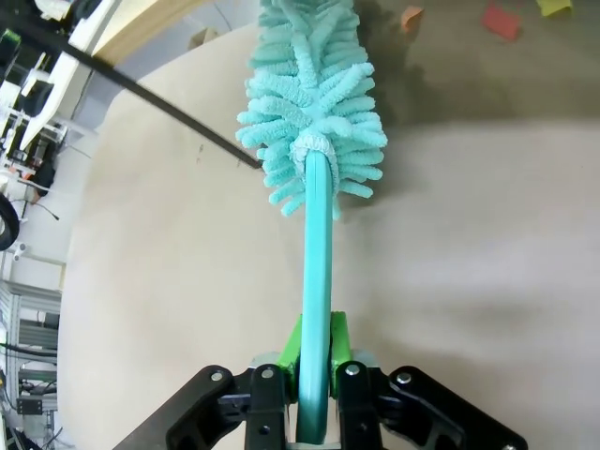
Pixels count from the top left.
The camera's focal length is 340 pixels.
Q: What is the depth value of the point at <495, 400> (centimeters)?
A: Approximately 15.0 cm.
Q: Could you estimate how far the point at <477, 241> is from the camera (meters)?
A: That's 0.178 m.
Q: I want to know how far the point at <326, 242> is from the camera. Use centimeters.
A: Depth: 12.6 cm.
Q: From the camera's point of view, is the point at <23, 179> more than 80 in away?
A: Yes.
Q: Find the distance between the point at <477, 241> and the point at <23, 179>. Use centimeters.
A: ~470.5 cm
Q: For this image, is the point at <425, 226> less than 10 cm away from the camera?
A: No.
